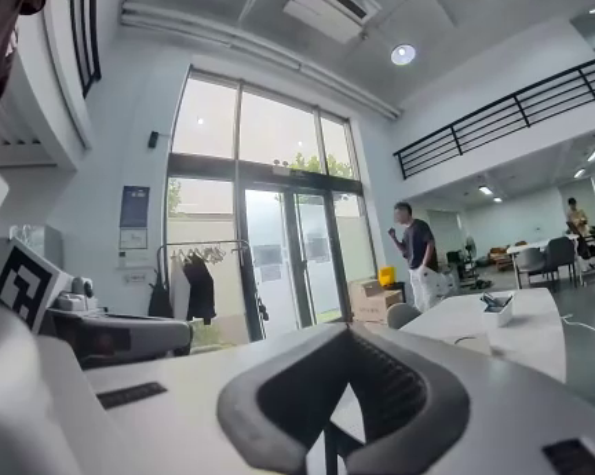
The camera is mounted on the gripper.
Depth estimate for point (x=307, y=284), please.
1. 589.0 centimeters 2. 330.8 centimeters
2
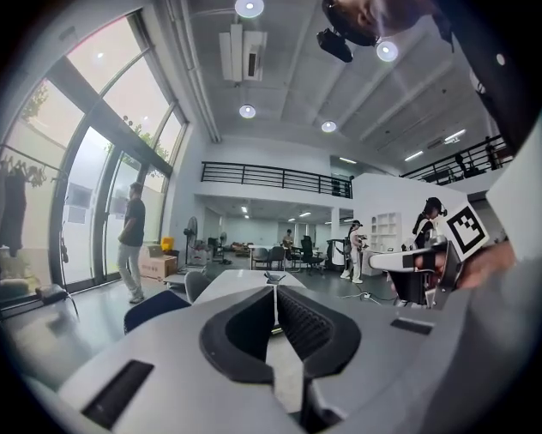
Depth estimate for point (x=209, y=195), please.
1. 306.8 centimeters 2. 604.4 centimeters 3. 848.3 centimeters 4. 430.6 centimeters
4
